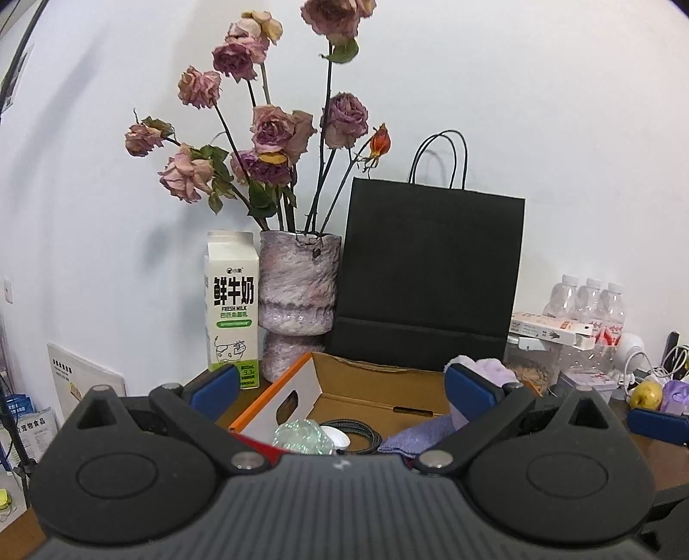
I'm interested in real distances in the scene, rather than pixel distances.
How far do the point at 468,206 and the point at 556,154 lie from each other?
0.913 feet

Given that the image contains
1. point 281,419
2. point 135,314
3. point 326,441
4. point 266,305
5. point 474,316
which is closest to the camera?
point 326,441

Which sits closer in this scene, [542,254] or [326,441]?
[326,441]

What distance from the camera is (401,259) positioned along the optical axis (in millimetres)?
439

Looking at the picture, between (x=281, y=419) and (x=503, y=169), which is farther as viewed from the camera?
(x=503, y=169)

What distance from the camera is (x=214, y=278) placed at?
0.414 metres

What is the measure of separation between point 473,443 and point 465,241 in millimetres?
391

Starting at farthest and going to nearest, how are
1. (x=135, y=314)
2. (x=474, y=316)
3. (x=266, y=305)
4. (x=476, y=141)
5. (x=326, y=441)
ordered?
1. (x=135, y=314)
2. (x=476, y=141)
3. (x=266, y=305)
4. (x=474, y=316)
5. (x=326, y=441)

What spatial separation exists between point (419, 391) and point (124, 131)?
85.4 cm

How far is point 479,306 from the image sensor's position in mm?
421

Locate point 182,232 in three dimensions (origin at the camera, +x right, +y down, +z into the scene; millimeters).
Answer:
(-331, -113, 601)

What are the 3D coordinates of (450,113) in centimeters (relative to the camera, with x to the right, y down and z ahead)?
(19.4, -31.4, 49.6)

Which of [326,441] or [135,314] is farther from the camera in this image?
[135,314]

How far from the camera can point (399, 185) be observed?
0.430 meters

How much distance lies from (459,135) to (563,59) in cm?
34.8

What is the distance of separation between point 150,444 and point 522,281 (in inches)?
23.42

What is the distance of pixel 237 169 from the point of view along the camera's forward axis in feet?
1.498

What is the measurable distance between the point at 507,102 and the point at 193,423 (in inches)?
25.79

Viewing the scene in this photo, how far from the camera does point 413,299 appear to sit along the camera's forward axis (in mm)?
442

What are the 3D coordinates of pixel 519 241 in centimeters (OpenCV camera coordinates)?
(24.4, -6.4, 39.3)

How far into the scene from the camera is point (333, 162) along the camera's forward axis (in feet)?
1.769

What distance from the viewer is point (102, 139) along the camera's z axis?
601 mm

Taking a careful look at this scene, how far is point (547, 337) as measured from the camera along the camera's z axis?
1.329 feet
